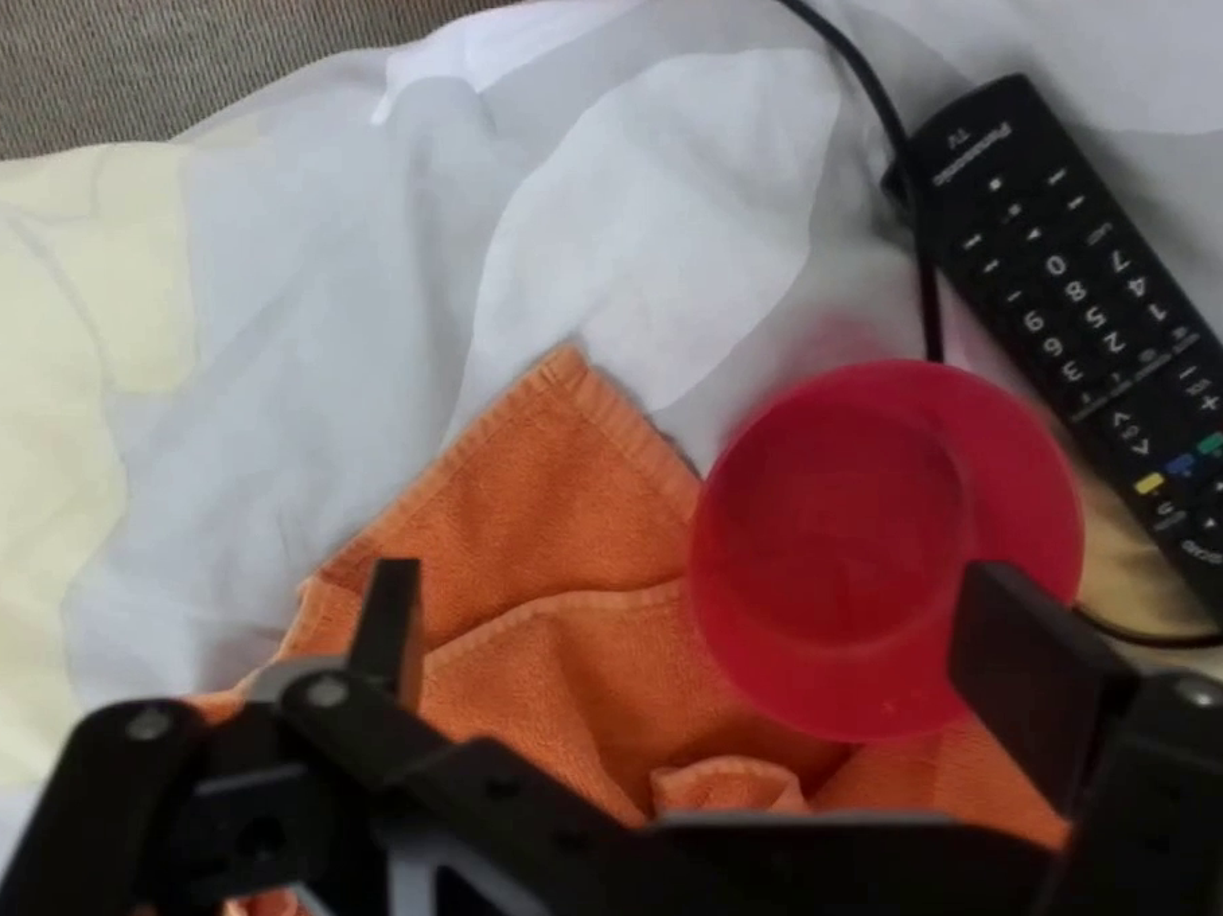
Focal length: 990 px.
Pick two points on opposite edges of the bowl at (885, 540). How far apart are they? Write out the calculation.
Physical size ≈ 12.2 cm
Edges: (740, 691), (1015, 396)
Size in the image = √((1015 - 740)² + (691 - 396)²) = 403 px
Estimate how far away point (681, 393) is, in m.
0.33
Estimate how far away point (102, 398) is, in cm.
33.2
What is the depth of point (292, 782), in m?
0.11
